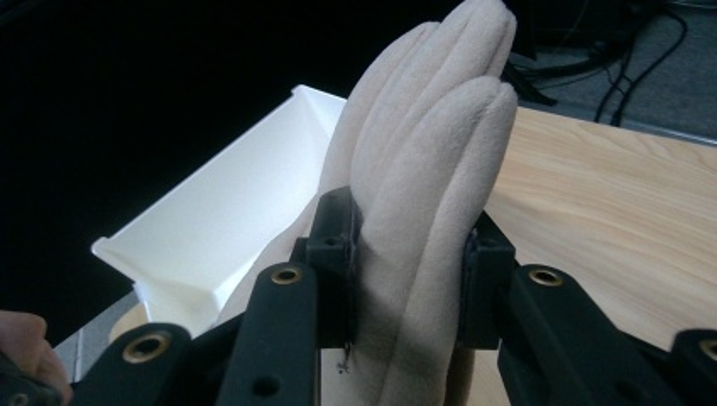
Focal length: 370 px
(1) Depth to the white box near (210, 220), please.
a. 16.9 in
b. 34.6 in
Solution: a
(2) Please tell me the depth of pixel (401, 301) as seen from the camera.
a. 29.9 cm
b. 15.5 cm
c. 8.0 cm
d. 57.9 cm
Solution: c
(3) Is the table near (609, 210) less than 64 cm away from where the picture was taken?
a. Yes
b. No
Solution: a
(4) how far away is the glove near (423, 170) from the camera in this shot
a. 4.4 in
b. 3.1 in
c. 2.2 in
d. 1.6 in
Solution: b
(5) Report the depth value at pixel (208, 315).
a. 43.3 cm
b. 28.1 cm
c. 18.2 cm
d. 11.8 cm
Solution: a
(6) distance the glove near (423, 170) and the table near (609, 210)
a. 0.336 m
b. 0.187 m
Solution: a
